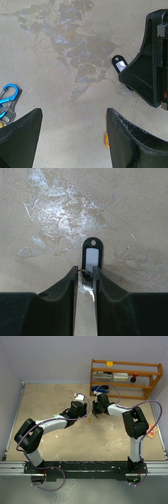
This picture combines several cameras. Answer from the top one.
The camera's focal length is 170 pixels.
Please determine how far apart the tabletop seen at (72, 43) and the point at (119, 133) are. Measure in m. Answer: 0.198 meters
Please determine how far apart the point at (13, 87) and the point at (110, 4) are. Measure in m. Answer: 0.212 meters
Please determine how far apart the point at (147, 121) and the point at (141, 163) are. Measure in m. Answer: 0.209 meters
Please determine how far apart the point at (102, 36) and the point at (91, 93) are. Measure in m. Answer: 0.096 meters
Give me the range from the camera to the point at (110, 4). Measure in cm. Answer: 28.9 centimeters
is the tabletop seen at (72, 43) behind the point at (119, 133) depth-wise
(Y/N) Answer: Y
